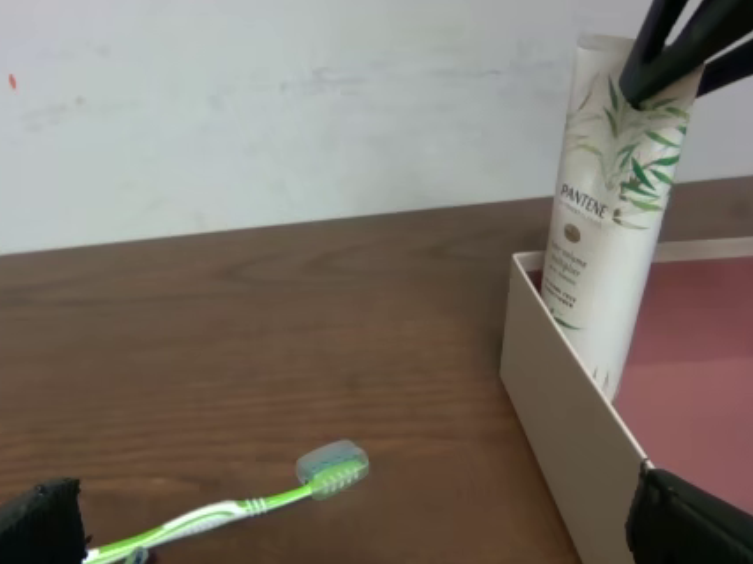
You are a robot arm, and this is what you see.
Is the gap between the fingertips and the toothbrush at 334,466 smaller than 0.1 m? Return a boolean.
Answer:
False
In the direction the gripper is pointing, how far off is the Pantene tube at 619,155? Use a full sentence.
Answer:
The approach-axis offset between the TCP and the Pantene tube at 619,155 is 18.5 cm.
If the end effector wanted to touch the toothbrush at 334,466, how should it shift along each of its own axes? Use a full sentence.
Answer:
Measured from the fingertips in the tool frame, the toothbrush at 334,466 lies 0.6 cm to the left, 14.8 cm down and 17.2 cm forward.
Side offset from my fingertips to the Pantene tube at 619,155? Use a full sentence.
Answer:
In the left-right direction, the Pantene tube at 619,155 is displaced from the claw by 12.2 cm to the right.
